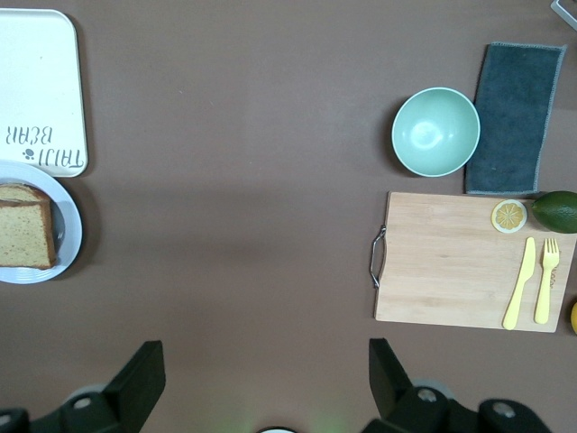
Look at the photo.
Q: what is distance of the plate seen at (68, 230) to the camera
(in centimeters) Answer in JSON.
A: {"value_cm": 59.7}
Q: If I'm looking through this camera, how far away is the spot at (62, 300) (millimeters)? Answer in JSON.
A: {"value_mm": 658}
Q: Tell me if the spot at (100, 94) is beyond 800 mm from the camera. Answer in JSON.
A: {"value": false}
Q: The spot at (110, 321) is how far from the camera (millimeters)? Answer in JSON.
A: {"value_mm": 662}
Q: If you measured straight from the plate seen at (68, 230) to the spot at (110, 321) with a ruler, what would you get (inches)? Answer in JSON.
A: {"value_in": 7.6}
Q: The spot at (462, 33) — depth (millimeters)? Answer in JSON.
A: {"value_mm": 542}
